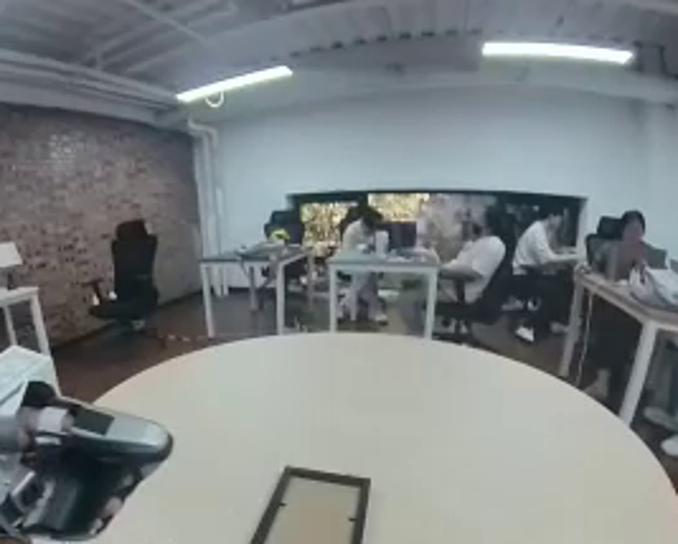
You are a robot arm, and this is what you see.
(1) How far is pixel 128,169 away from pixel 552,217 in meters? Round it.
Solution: around 3.9 metres
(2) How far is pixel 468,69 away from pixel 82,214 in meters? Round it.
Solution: around 3.4 metres
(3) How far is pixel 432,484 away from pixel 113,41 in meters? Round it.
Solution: around 3.3 metres
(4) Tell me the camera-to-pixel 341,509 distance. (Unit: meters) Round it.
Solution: around 0.4 metres
